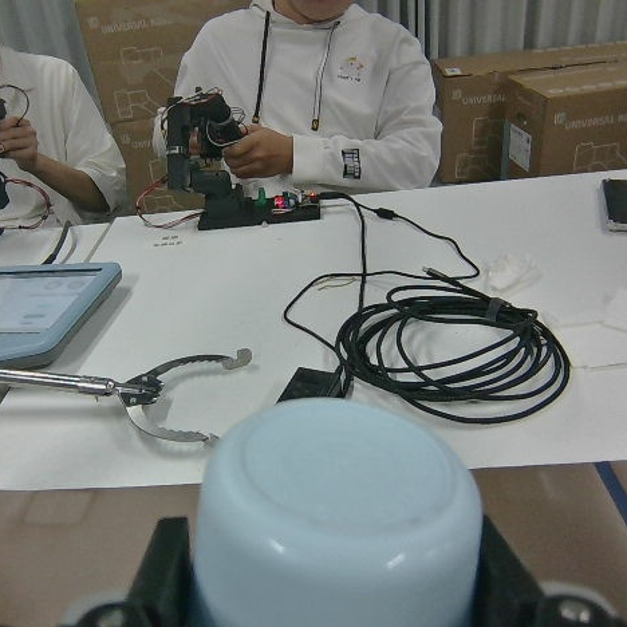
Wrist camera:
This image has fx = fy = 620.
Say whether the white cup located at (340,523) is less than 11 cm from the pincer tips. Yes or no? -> Yes
